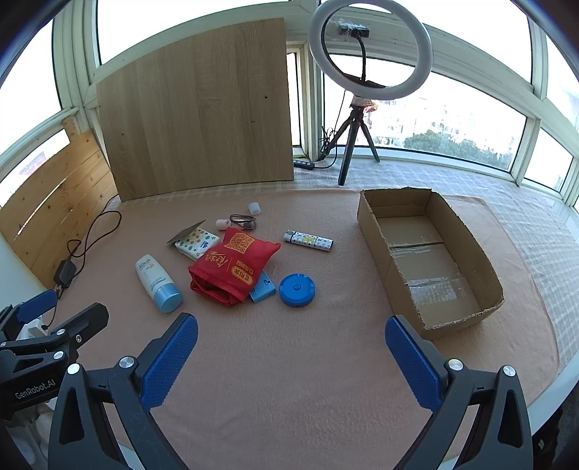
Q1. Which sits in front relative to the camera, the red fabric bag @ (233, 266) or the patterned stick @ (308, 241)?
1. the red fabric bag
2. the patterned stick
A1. 1

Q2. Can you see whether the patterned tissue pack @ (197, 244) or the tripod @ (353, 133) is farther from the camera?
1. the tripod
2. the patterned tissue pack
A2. 1

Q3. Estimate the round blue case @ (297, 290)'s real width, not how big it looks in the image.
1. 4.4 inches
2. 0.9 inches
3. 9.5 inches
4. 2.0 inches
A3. 4

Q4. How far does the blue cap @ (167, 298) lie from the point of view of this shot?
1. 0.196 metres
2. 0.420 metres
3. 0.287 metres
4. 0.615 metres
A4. 3

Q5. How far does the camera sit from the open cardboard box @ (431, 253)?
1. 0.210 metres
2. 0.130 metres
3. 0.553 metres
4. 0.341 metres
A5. 4

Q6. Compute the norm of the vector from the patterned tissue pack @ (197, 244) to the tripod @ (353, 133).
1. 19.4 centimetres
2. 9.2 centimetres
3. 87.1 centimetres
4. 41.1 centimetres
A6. 4

